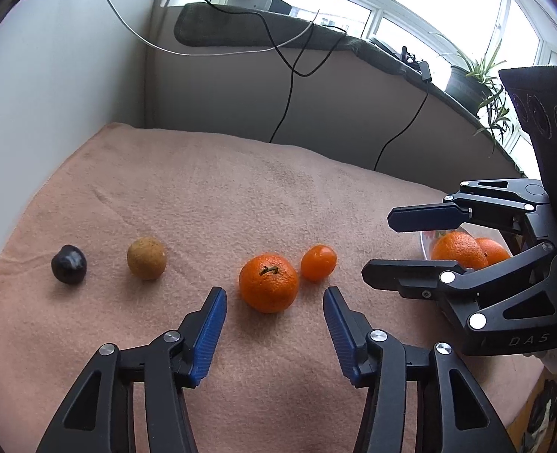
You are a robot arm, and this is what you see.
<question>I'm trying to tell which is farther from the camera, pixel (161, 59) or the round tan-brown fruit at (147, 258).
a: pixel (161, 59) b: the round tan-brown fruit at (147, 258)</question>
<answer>a</answer>
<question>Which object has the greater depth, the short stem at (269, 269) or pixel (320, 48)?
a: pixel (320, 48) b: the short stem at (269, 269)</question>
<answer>a</answer>
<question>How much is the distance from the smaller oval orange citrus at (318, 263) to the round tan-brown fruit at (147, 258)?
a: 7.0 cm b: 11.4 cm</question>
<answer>b</answer>
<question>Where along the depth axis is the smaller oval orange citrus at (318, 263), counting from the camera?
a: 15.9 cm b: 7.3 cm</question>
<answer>a</answer>
